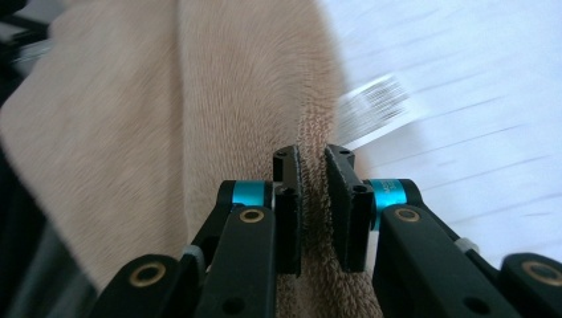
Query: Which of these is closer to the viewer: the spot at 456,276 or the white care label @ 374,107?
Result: The spot at 456,276
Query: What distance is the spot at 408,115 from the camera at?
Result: Around 16.8 centimetres
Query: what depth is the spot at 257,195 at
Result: Around 8.4 centimetres
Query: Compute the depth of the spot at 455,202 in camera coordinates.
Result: Around 14.3 centimetres
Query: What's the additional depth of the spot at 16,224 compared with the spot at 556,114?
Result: Around 7.0 centimetres
